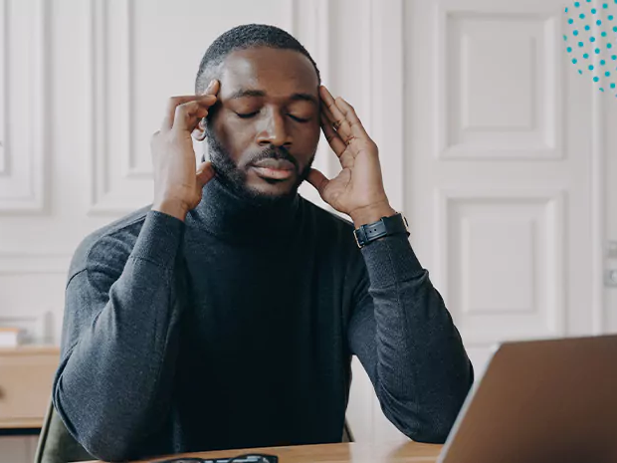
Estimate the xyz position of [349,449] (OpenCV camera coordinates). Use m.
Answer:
(0.06, 0.30, 1.19)

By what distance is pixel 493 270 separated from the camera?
2.95 m

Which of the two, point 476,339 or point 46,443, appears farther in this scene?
point 476,339

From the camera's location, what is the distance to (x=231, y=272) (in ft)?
4.77

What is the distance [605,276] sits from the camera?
3.00 m

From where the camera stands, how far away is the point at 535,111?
9.78ft

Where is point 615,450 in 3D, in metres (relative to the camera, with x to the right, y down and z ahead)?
(0.35, 0.25, 0.99)

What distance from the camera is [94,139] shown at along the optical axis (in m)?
2.75

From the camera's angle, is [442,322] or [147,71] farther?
[147,71]

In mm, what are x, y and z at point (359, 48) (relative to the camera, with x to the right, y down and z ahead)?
(168, -601, 2880)

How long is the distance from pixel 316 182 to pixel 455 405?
18.2 inches

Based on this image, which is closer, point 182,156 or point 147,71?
point 182,156

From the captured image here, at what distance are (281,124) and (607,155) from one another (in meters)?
1.98

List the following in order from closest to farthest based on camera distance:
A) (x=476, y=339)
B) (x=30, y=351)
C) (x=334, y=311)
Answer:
(x=334, y=311), (x=30, y=351), (x=476, y=339)

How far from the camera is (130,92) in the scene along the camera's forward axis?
2760 mm

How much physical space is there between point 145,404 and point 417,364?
15.7 inches

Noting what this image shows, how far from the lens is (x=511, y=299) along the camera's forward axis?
2952mm

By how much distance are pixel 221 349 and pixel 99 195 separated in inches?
58.0

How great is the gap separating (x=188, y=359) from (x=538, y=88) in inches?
78.1

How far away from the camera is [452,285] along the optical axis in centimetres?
293

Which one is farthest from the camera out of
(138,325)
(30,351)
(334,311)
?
(30,351)

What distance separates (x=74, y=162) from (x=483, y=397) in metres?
2.19

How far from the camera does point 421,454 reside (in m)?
1.20
